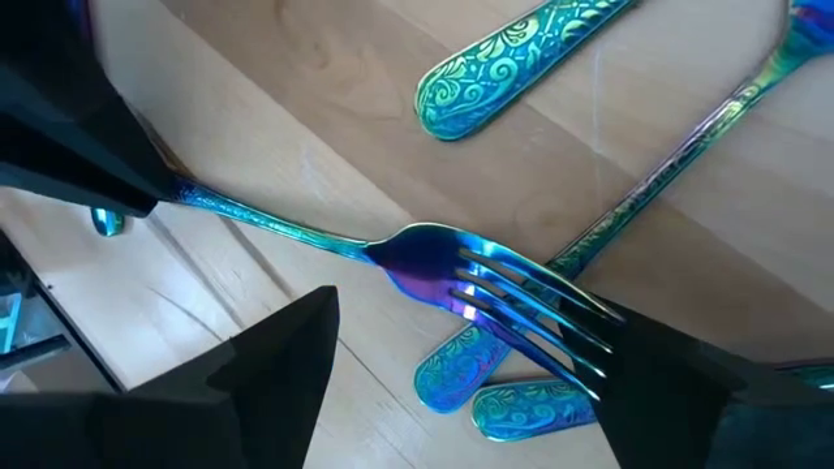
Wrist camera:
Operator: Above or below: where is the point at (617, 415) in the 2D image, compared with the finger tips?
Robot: below
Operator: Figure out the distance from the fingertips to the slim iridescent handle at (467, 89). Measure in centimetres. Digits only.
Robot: 5
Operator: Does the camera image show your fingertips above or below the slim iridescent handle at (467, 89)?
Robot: below
